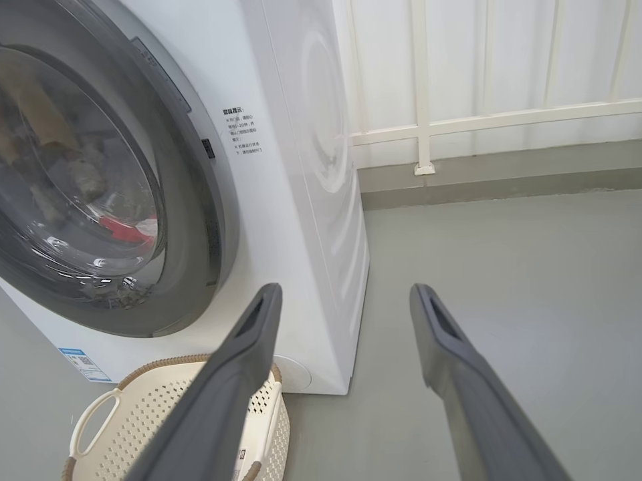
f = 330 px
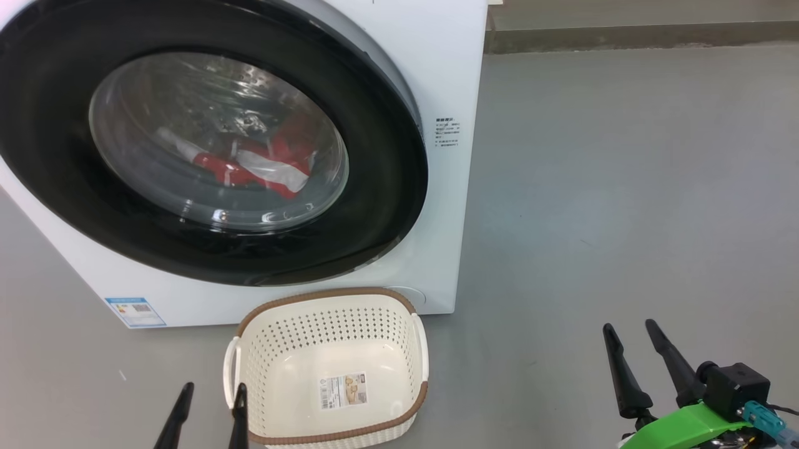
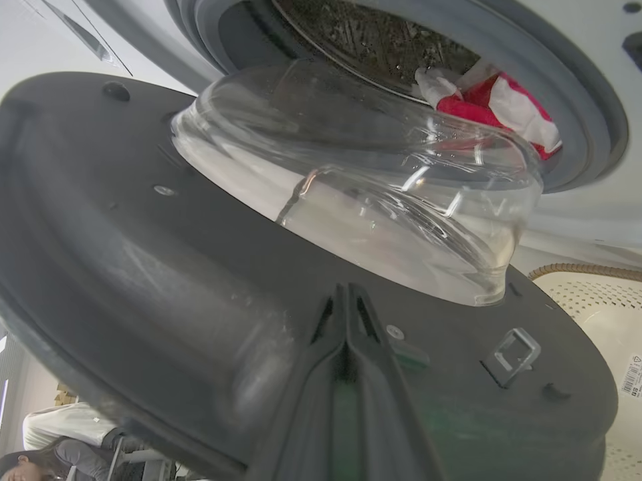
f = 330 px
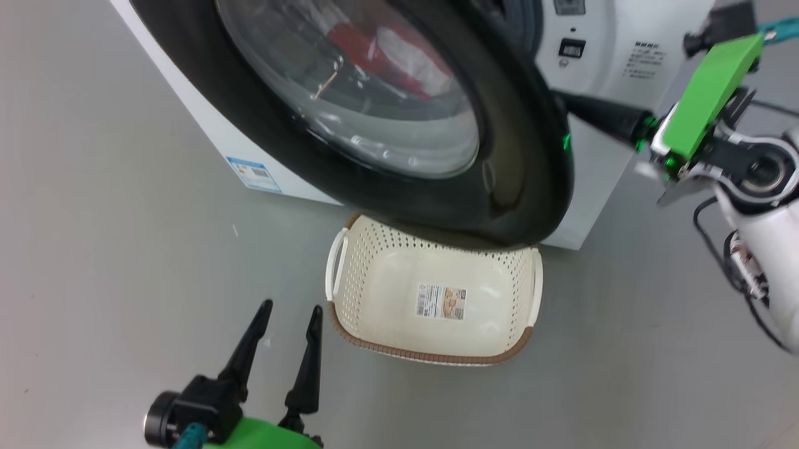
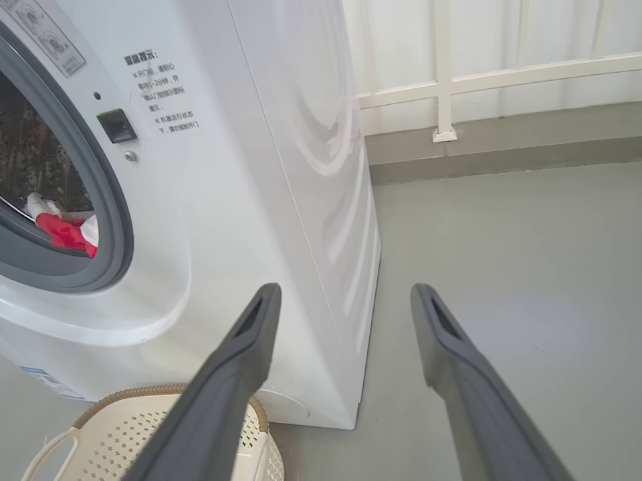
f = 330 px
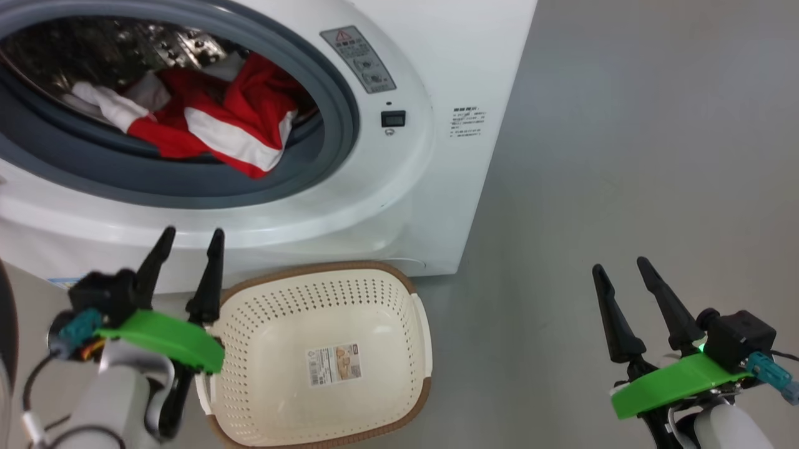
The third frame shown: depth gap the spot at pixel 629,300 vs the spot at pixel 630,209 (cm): 15
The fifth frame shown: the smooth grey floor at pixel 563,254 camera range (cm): 62
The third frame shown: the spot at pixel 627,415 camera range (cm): 41
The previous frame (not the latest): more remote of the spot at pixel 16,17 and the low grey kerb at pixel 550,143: low grey kerb at pixel 550,143
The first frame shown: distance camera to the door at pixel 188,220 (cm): 37
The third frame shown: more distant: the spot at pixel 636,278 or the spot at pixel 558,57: spot at pixel 636,278
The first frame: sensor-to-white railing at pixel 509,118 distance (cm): 107
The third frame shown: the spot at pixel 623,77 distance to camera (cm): 13
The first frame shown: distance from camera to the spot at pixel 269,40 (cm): 33
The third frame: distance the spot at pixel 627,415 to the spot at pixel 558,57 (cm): 54
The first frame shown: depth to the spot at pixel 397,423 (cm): 52
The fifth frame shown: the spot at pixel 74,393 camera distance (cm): 60
